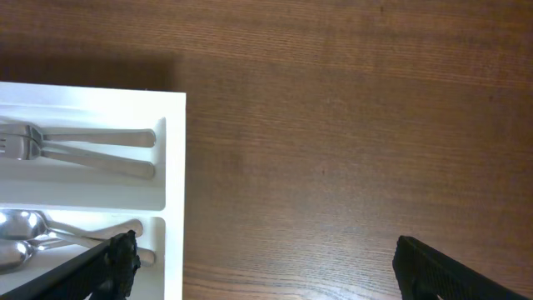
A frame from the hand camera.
Operator: Along the approach axis only, how far from the fingertips to the fork located at (x=19, y=147) in centimeters?
Robot: 20.1 cm
Operator: How far laterally do the gripper fingers have to travel to be aligned with the fork located at (x=19, y=147) in centimeters?
Robot: left 27.7 cm
